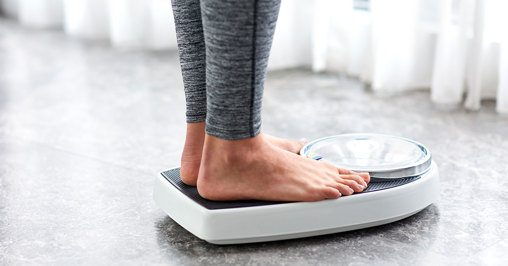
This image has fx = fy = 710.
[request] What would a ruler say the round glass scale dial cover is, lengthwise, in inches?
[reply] 7.4 inches.
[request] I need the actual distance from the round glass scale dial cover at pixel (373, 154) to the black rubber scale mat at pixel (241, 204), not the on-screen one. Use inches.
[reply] 9.8 inches.
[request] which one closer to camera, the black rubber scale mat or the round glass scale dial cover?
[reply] The black rubber scale mat.
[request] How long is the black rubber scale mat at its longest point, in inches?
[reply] 12.7 inches.
